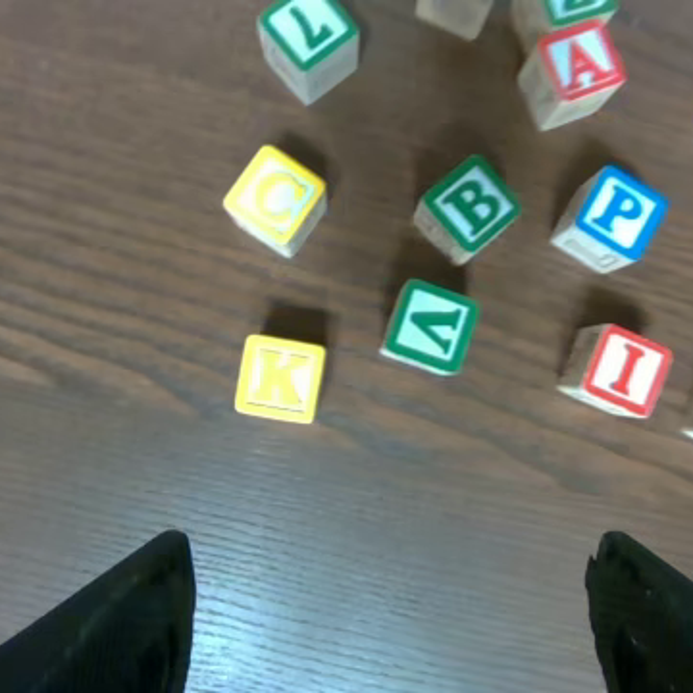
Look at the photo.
If you removed whichever of the green-faced cube at pixel <432, 324> or the yellow cube at pixel <278, 195> is further right in the image, which would remain?
(A) the yellow cube
(B) the green-faced cube
Answer: (A) the yellow cube
Which way, right or left in the camera view, would the green-faced cube at pixel <432, 324> need to slide to close the horizontal gap with the yellow cube at pixel <278, 195>?
(A) right
(B) left
Answer: (B) left
Is the red-faced cube at pixel <616, 368> neither right of the centre nor in the exact middle of the photo?
(A) yes
(B) no
Answer: (B) no
Calling sorted(objects, key=lambda o: o.y) on pixel coordinates with y pointing down, which is last, the yellow cube at pixel <278, 195> or the green-faced cube at pixel <432, 324>?
(A) the yellow cube
(B) the green-faced cube
Answer: (B) the green-faced cube
After a quarter turn clockwise of the image, which of the green-faced cube at pixel <432, 324> or the yellow cube at pixel <278, 195> lies closer to the right edge?
(A) the yellow cube
(B) the green-faced cube
Answer: (A) the yellow cube
